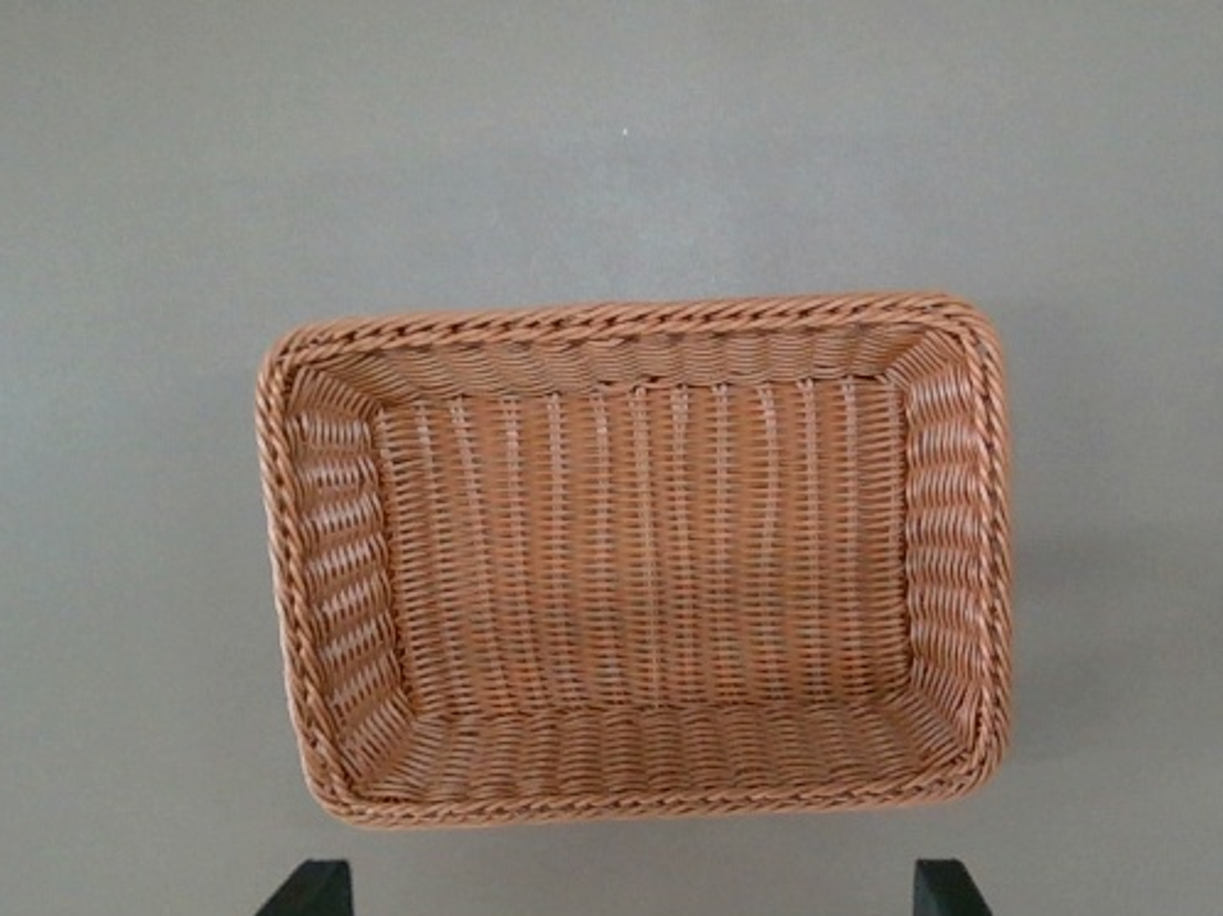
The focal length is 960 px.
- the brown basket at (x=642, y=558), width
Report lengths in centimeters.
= 33.6
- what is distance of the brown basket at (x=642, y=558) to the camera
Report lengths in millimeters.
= 501
